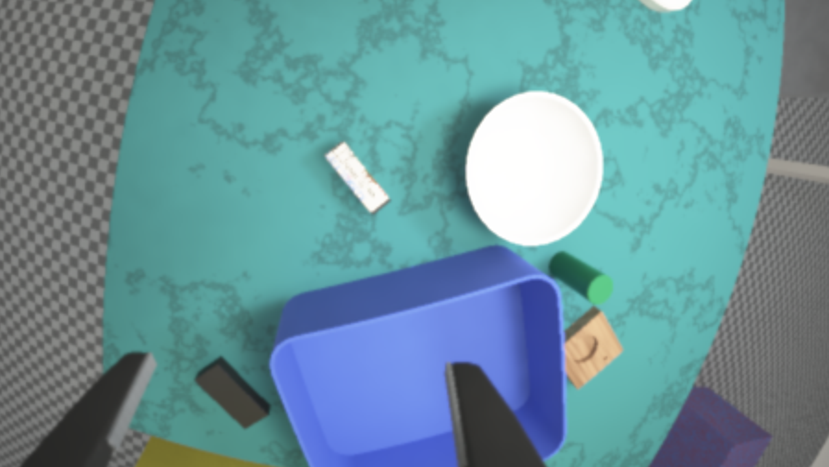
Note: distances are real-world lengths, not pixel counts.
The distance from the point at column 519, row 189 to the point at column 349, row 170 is 0.147 metres.
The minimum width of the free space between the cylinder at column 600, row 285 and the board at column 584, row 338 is 0.053 metres.
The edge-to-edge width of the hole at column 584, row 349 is 0.032 metres.
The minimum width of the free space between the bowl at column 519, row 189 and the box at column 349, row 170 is 0.061 metres.
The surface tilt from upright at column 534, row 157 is 90 deg.
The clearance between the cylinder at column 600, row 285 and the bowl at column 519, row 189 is 0.032 metres.
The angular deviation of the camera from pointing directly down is 18 deg.
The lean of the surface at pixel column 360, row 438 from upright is 90 deg.
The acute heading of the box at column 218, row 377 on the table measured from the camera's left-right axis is 55 deg.
